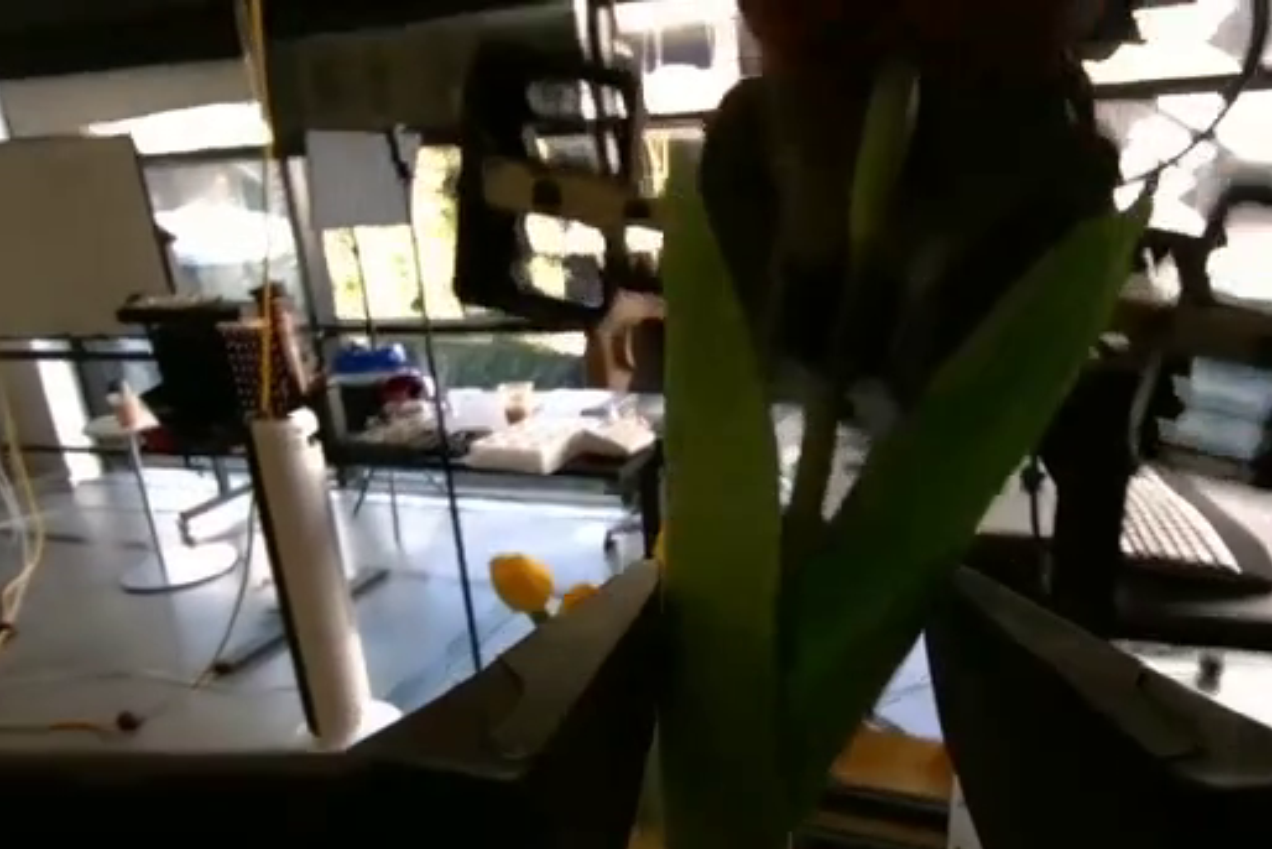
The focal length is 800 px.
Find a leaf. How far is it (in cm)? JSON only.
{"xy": [718, 573], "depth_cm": 9.5}
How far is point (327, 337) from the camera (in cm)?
354.9
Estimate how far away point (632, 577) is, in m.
0.095
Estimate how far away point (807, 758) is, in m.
0.098
